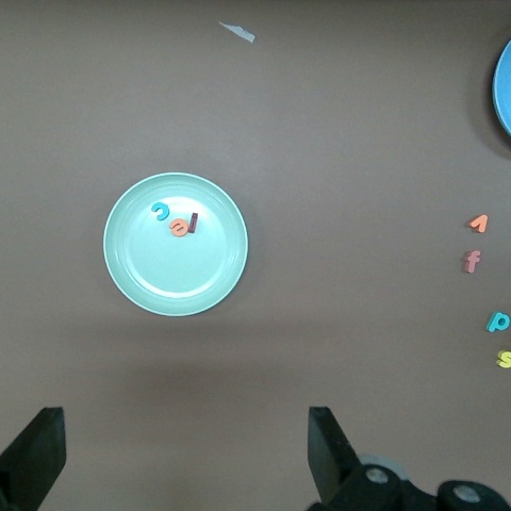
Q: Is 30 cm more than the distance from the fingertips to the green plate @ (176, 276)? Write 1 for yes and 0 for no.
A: 0
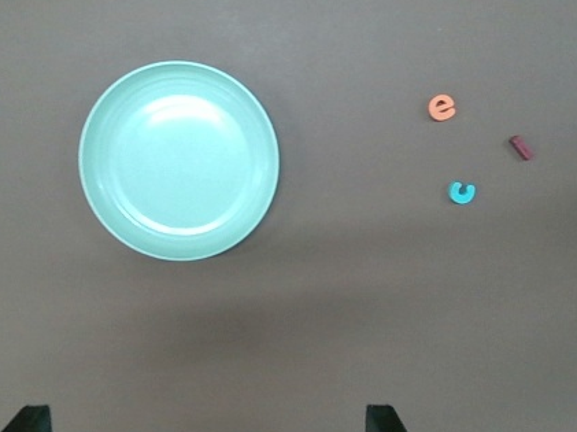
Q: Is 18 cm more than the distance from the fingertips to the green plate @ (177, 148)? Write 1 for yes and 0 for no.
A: 0
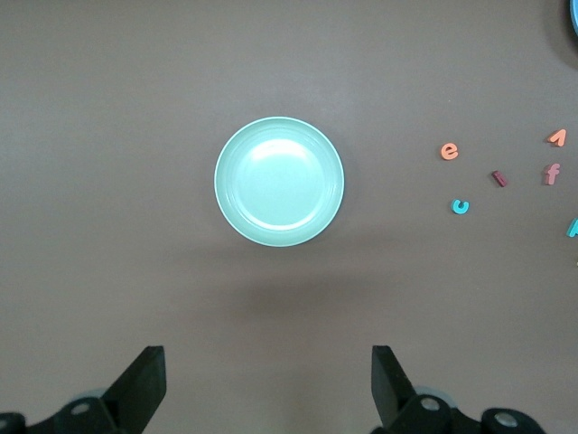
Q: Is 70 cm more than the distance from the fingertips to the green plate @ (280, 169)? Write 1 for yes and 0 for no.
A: 1
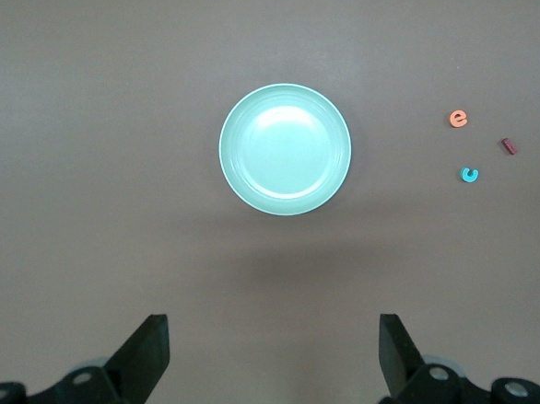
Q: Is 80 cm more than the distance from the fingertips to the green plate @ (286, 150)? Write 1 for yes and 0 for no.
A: 1
